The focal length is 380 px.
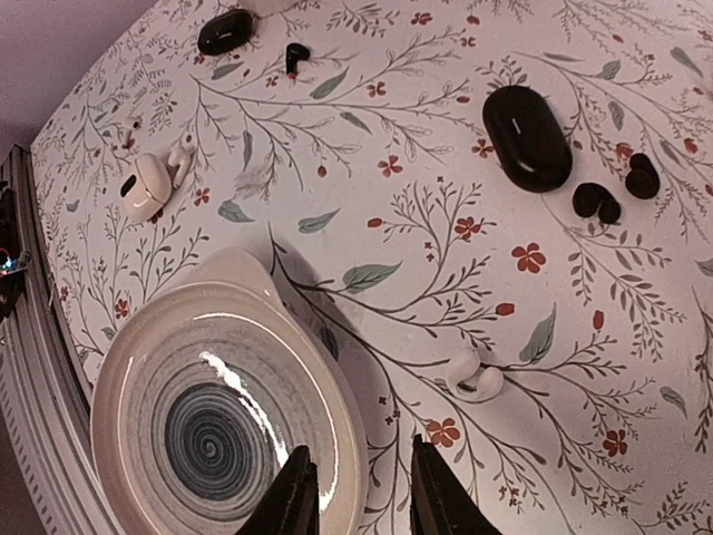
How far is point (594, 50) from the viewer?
0.199 m

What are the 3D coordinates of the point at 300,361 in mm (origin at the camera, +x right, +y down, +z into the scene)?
(-29, 48, 184)

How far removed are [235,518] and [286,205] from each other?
7.31 inches

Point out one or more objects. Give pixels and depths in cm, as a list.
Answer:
- plate (145,357): 21.2 cm
- white earbud (486,380): 16.3 cm
- black case (527,137): 17.2 cm

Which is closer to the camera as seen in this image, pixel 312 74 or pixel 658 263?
pixel 658 263

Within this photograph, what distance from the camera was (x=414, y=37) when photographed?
9.44 inches

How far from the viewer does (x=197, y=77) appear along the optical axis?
0.295 metres

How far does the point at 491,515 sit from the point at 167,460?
0.603 ft

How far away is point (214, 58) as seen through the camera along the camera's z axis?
29.7 centimetres

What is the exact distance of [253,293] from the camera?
0.604 feet

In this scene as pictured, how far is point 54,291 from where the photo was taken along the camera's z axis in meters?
0.278

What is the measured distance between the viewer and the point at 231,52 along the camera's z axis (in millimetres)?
292

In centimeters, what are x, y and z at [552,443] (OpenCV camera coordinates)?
(9.2, 8.4, 15.1)

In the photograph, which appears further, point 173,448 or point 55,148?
point 55,148

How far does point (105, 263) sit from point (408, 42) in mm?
289

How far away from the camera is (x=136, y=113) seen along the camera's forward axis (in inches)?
12.20

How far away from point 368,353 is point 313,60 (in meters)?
0.215

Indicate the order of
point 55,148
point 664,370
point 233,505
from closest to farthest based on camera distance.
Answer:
1. point 664,370
2. point 233,505
3. point 55,148
